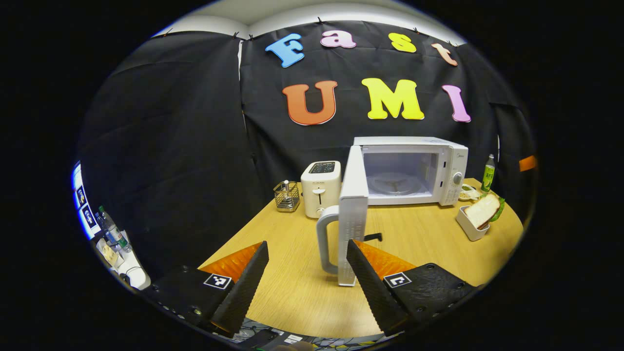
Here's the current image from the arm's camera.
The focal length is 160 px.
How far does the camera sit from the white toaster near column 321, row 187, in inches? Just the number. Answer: 17.4
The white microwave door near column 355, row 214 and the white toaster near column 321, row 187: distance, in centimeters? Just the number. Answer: 29.2
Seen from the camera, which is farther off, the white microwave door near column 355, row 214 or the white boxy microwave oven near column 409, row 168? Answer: white boxy microwave oven
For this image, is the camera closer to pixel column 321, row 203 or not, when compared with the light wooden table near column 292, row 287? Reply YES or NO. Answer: NO
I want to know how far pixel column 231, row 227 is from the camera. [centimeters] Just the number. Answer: 77.5
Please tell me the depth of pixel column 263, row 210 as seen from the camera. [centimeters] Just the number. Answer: 58.0
